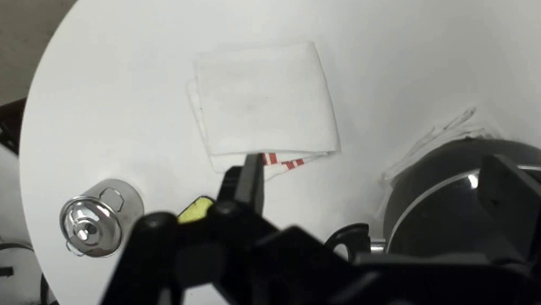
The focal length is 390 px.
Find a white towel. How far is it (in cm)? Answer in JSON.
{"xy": [258, 90], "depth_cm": 51.7}
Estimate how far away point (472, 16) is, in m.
0.454
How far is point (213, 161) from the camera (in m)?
0.563
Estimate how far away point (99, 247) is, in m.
0.556
